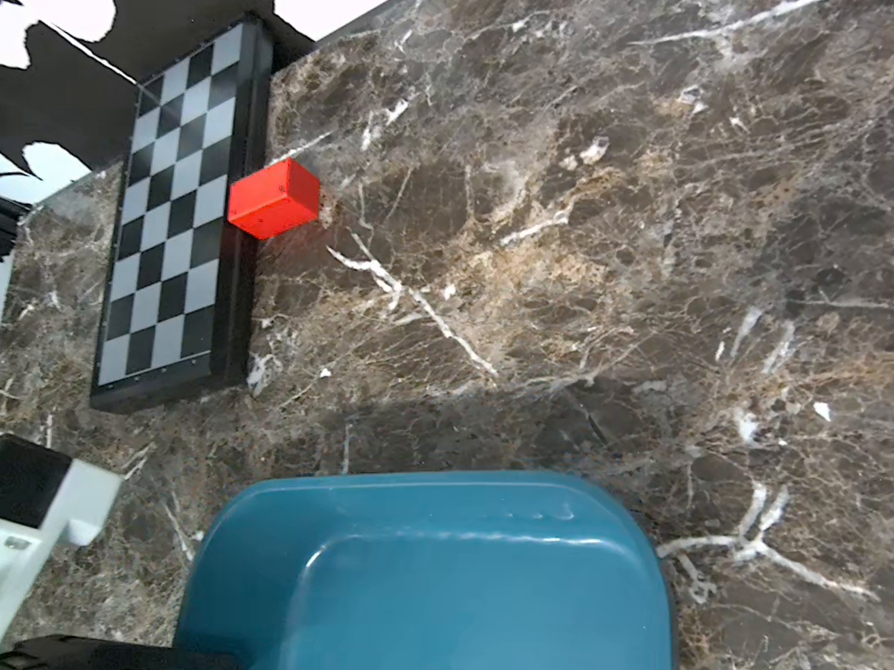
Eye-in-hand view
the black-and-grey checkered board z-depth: 0.44m.
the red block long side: 0.07m.
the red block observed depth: 0.39m.
